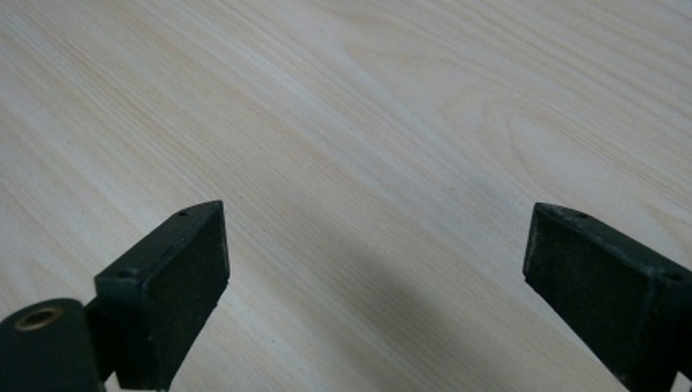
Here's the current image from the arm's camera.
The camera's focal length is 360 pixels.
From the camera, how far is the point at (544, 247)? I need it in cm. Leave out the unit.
9.2
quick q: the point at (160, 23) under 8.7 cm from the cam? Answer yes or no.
No.
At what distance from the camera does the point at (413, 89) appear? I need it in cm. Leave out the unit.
17.3
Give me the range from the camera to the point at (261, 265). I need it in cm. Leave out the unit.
15.3
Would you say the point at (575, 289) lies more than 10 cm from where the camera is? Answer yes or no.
No.
